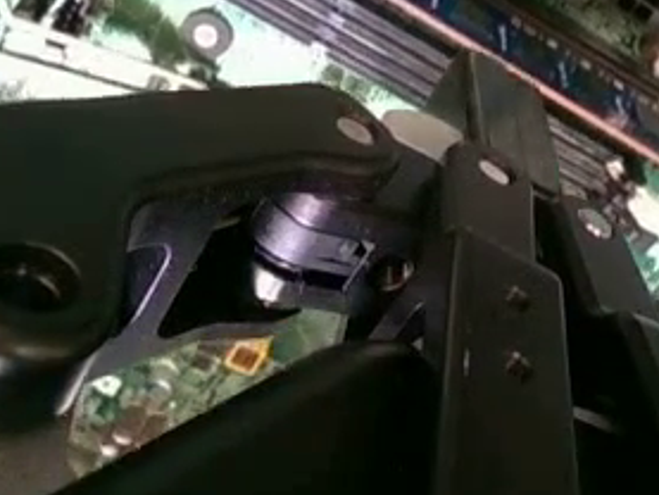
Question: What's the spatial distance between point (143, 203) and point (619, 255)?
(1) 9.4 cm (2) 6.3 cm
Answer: 2

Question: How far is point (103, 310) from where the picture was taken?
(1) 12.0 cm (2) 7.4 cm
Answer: 2

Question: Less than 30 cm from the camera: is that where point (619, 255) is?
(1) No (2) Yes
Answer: 2

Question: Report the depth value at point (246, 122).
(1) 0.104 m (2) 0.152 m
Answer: 1

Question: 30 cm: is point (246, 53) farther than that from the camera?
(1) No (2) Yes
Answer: 1

